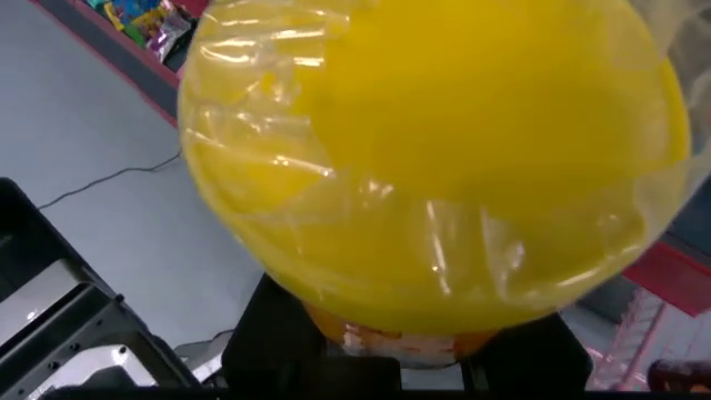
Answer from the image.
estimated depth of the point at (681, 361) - 1.4 feet
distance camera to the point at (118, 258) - 4.5 feet
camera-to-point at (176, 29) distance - 3.5 feet
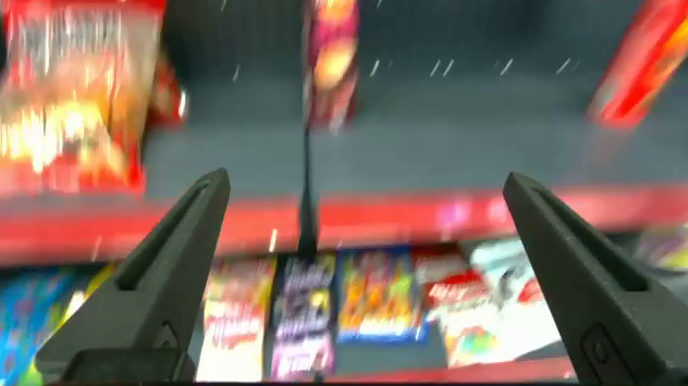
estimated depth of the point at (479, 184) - 1.2 feet
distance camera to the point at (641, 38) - 1.4 feet
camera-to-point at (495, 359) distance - 2.1 feet
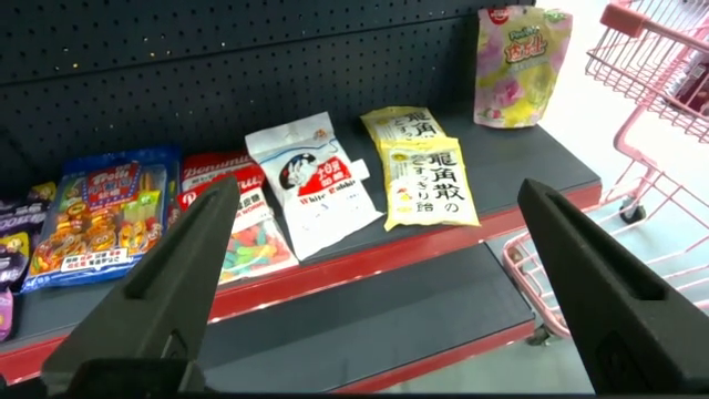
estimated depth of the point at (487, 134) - 2.2 feet
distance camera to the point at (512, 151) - 2.1 feet
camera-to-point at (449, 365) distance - 2.7 feet
